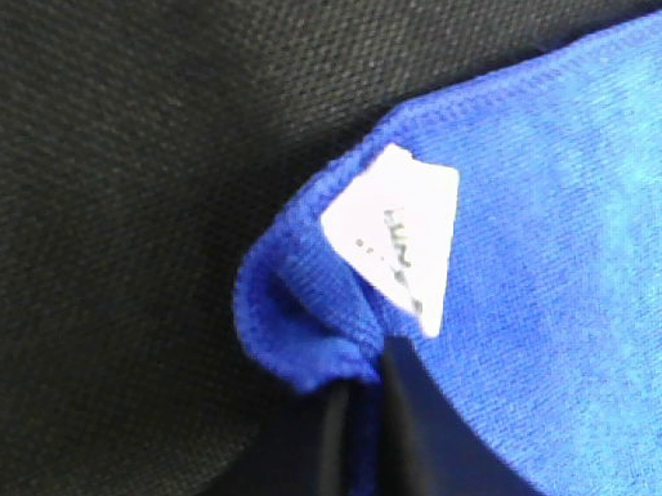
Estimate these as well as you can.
Q1. From the camera, how far is the spot at (339, 255)?
A1. The spot at (339, 255) appears at a camera distance of 0.110 meters.

Q2. how far away is the spot at (630, 314) from the camera in this shot
A2. The picture puts the spot at (630, 314) at a depth of 0.134 meters.

Q3. In this picture, how far from the camera is the spot at (416, 277)?
A3. The camera is separated from the spot at (416, 277) by 0.116 meters.

Q4. So how far away from us is the spot at (654, 220) in this picture?
A4. By my estimate, the spot at (654, 220) is 0.134 meters from the camera.

Q5. Depth reading at the spot at (612, 148)?
A5. From the lens, the spot at (612, 148) is about 0.128 meters away.

Q6. So how far away from us is the spot at (517, 284) in this picture?
A6. In this image, the depth of the spot at (517, 284) is roughly 0.125 meters.

Q7. Estimate the camera's range to the spot at (326, 83).
A7. The camera is separated from the spot at (326, 83) by 0.110 meters.

Q8. Next, the distance between the spot at (326, 83) and the spot at (654, 220).
A8. distance from the spot at (326, 83) to the spot at (654, 220) is roughly 0.077 meters

